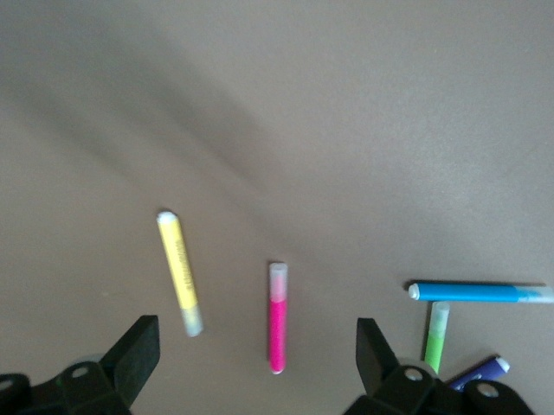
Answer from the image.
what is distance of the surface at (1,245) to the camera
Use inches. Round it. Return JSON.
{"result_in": 12}
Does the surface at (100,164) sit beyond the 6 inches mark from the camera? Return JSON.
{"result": true}
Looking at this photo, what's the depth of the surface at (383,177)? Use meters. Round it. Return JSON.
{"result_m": 0.27}
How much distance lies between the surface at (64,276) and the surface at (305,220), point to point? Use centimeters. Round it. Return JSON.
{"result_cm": 24}
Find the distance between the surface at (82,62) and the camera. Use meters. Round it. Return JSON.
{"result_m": 0.24}
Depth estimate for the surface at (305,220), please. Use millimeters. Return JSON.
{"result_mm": 289}
